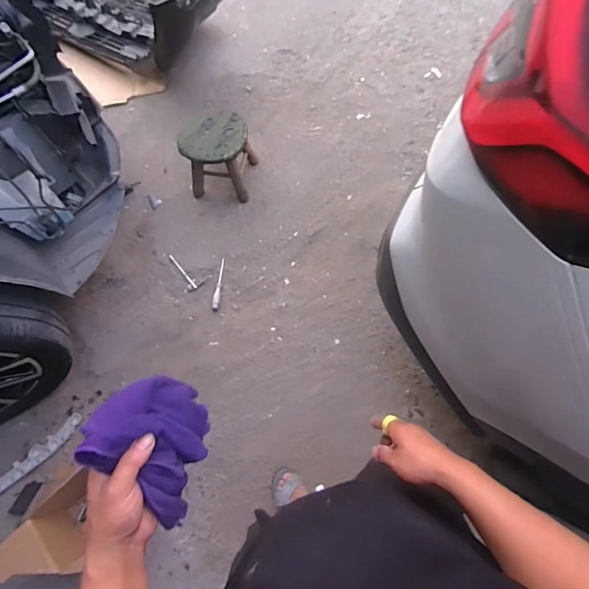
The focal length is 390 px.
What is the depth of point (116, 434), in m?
0.379
